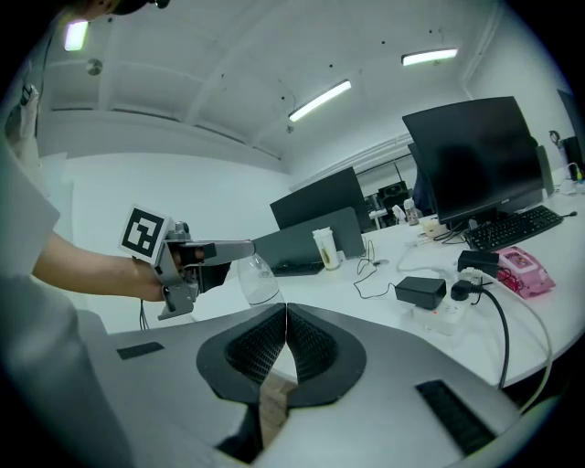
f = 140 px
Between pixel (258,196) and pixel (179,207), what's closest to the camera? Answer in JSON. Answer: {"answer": "pixel (179,207)"}
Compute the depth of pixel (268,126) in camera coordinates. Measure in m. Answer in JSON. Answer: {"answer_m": 2.48}
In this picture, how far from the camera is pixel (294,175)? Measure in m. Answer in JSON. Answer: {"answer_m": 3.65}
